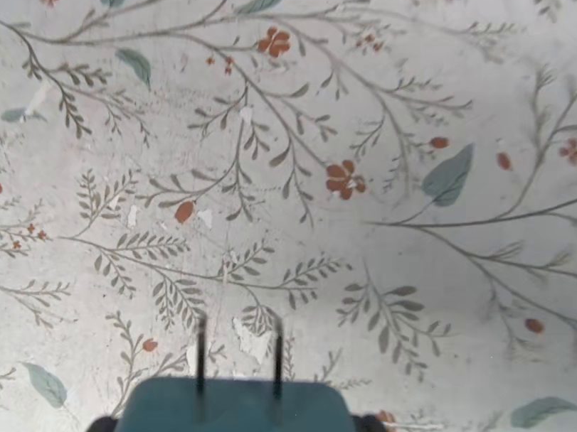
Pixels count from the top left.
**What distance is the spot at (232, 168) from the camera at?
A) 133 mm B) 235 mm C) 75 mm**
B

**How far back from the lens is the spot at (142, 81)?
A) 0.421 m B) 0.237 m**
B

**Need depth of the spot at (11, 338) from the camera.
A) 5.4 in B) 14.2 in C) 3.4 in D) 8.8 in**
D

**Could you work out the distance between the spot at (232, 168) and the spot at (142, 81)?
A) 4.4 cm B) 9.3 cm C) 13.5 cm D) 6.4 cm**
D

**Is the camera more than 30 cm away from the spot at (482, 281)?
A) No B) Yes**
A

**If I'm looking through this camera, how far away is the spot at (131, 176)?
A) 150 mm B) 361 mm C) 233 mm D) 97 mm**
C

